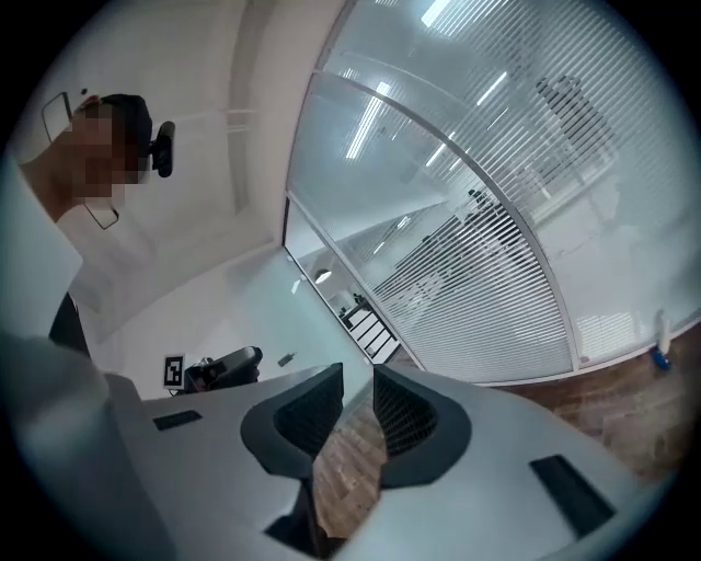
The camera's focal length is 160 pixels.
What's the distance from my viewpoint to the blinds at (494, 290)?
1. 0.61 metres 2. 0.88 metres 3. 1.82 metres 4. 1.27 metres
1.
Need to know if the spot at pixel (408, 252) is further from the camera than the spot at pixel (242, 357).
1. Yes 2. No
1.
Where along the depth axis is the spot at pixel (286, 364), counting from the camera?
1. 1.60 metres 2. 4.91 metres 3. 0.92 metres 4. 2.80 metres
1.
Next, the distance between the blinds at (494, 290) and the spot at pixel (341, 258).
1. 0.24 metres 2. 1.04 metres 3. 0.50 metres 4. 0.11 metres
2.
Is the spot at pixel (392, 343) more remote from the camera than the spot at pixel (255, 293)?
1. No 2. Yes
2.
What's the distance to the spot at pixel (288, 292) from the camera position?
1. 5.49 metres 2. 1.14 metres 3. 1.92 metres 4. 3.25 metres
3.
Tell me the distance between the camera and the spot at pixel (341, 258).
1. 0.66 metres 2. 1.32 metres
2.
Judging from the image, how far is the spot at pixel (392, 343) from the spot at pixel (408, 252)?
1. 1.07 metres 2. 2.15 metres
2.
